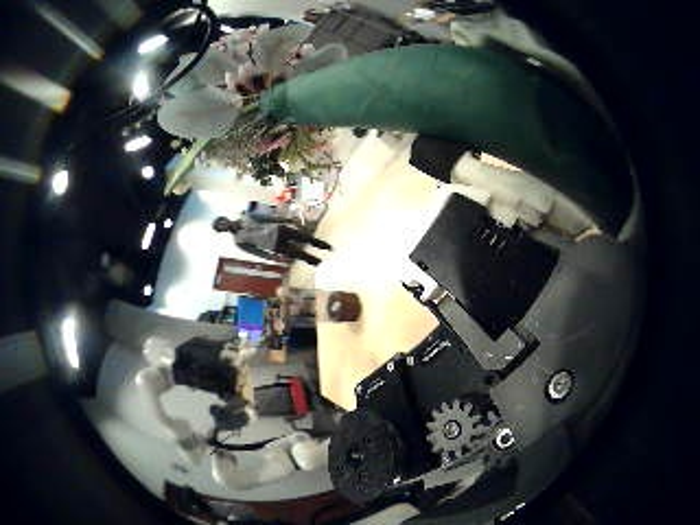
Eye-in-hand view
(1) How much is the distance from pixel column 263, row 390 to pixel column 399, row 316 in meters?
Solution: Looks like 2.38 m.
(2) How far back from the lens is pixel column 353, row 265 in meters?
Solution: I'd estimate 0.69 m.
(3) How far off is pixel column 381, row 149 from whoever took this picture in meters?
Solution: Estimated at 1.81 m.
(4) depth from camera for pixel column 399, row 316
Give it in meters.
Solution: Roughly 0.45 m from the viewpoint.
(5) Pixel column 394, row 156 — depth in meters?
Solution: 1.59 m.
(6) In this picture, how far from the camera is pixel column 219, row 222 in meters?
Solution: 1.53 m, roughly.
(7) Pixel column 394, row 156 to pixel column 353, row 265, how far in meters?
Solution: That's roughly 1.55 m.
